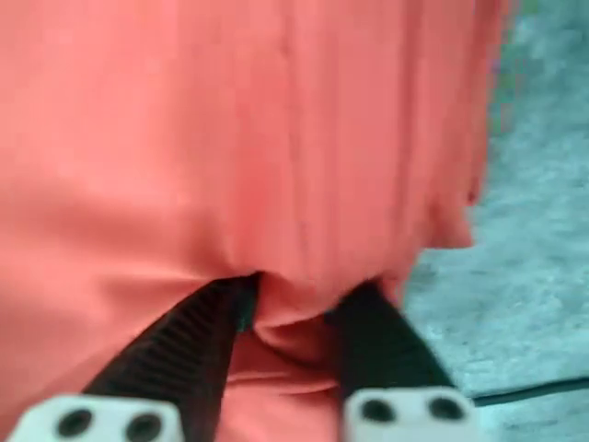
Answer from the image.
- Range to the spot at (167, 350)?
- 9.1 cm.
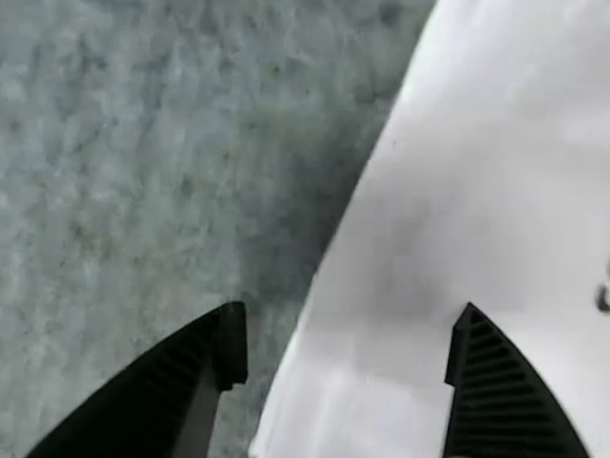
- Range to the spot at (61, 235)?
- 11.8 cm.
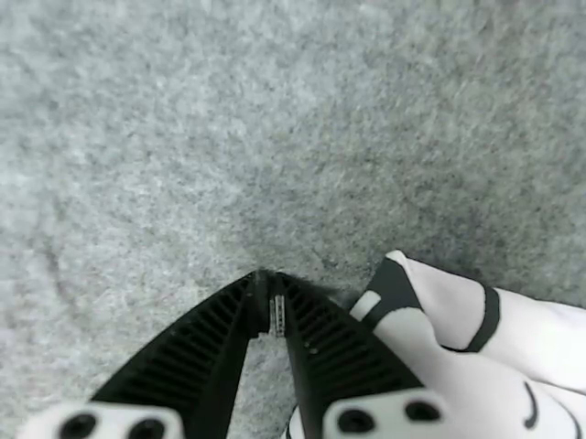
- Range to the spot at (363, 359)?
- 8.6 cm.
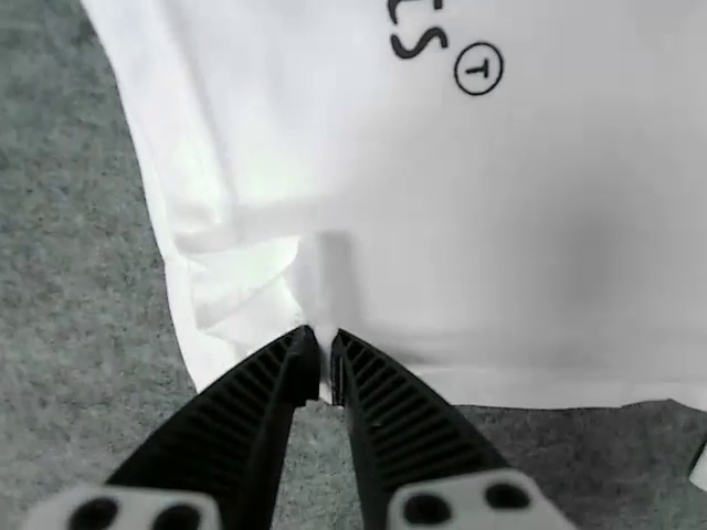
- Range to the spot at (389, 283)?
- 14.9 cm.
